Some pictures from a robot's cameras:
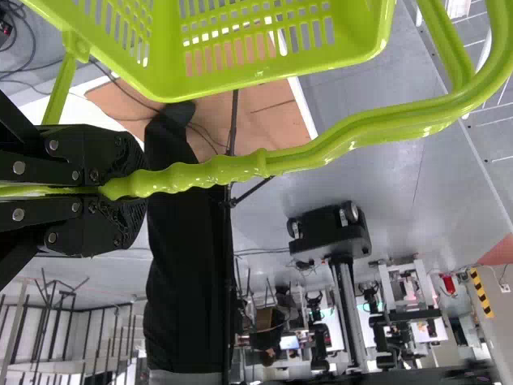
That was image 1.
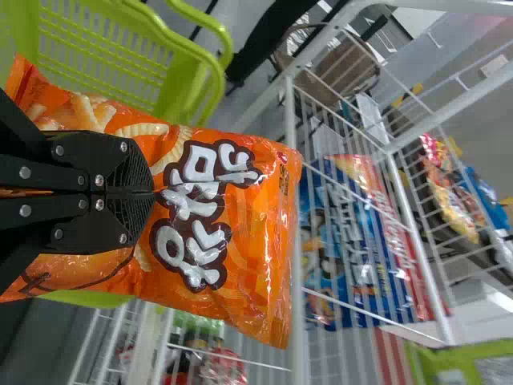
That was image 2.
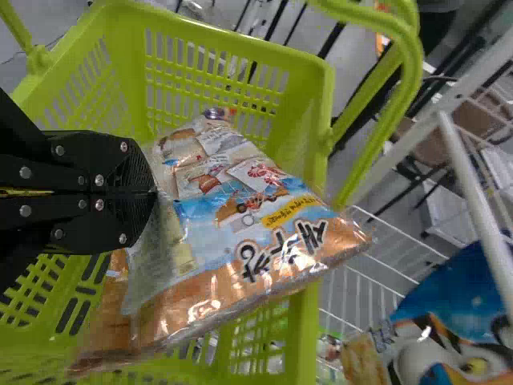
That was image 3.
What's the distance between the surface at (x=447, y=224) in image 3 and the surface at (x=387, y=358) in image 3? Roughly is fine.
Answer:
1.9 m
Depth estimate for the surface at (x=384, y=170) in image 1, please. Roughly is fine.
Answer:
2.1 m
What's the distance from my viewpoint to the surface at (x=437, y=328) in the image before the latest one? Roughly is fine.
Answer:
0.4 m
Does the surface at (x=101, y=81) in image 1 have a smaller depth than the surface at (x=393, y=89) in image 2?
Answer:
yes
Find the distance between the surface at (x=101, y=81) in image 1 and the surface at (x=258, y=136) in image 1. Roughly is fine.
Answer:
0.7 m
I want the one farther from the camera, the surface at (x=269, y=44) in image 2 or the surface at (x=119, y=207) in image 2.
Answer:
the surface at (x=269, y=44) in image 2
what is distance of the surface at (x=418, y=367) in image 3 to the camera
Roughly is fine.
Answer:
0.3 m
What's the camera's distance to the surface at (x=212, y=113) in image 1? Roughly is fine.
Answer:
1.3 m
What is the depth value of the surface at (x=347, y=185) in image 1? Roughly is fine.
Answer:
2.2 m
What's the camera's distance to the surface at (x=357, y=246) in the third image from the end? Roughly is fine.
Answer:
2.5 m
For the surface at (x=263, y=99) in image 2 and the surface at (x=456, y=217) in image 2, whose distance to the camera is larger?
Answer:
the surface at (x=456, y=217) in image 2
